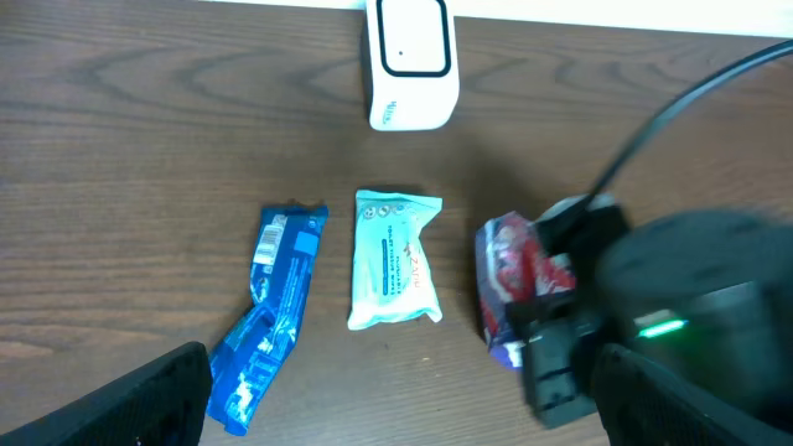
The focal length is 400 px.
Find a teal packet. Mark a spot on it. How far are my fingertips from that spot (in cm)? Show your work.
Where the fingertips would meet: at (396, 366), depth ≈ 9.5 cm
Teal packet: at (394, 296), depth ≈ 34.2 cm
Forward = object depth − fingertip depth = 34.2 − 9.5 = 24.7 cm
Right of the fingertips ≈ -0.4 cm
Down from the fingertips ≈ 2.8 cm
Straight-line distance = √(forward² + right² + down²) = √(24.7² + (-0.4)² + 2.8²) = 24.9 cm
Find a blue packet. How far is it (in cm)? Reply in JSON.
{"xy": [249, 357], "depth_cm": 30.5}
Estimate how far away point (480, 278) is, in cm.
35.3
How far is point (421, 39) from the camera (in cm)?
38.9
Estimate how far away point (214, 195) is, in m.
0.370
